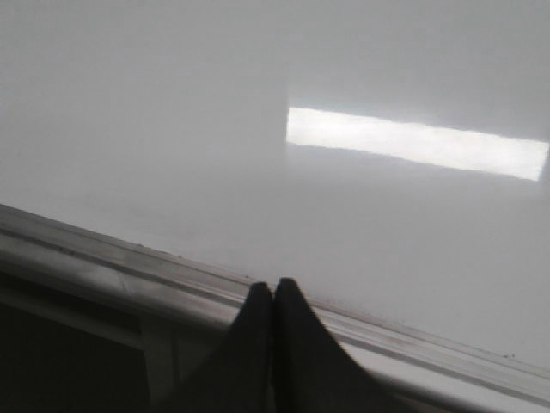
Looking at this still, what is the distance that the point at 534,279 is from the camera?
194 millimetres

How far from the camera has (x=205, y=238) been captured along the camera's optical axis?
206mm

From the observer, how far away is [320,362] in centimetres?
7.5

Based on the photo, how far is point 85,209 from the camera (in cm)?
21.8

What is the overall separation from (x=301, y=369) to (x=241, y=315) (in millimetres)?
24

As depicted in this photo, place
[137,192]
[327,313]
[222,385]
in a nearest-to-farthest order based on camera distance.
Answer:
[222,385], [327,313], [137,192]

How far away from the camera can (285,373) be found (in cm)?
8.4

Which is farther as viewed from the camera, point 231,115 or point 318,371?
point 231,115

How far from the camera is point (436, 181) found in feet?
0.702

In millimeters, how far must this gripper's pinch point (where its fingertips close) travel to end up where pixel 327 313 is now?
70

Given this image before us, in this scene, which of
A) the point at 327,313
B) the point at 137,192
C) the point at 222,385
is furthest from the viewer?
the point at 137,192

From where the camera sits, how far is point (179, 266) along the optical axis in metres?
0.200

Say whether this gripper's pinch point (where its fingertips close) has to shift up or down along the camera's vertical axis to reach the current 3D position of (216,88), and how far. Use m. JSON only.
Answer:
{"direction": "up", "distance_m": 0.093}

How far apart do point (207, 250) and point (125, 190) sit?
0.186ft

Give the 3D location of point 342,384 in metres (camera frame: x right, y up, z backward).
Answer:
(0.010, -0.030, -0.068)

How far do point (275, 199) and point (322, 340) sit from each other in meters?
0.133

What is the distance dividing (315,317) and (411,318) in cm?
10.8

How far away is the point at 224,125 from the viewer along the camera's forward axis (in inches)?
8.97

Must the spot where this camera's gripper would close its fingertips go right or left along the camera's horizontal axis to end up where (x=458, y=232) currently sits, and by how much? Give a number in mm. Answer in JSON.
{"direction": "right", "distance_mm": 86}

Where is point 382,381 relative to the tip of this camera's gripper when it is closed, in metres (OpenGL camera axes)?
(0.041, -0.041, -0.051)

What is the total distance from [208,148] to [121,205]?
53mm

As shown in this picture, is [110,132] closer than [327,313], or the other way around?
[327,313]

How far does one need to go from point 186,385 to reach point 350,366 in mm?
28

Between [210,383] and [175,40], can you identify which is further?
[175,40]

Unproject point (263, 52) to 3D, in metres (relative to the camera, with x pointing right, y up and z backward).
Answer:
(-0.009, 0.083, -0.242)

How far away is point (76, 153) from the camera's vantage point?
9.07 inches

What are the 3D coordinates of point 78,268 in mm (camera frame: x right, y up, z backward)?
(-100, -36, -213)
